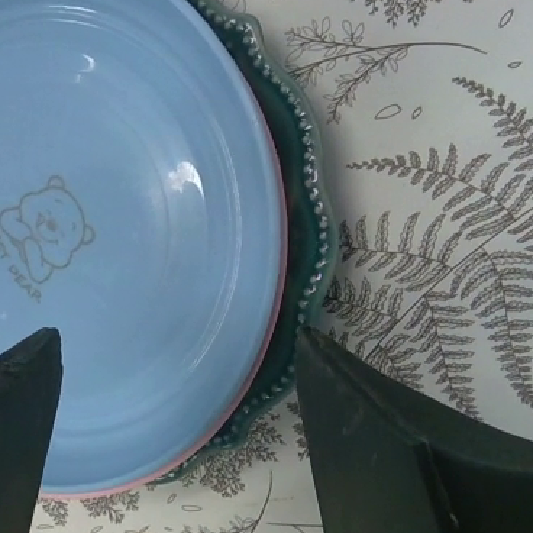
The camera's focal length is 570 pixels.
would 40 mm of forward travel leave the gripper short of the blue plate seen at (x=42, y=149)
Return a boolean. True
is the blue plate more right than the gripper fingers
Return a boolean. False
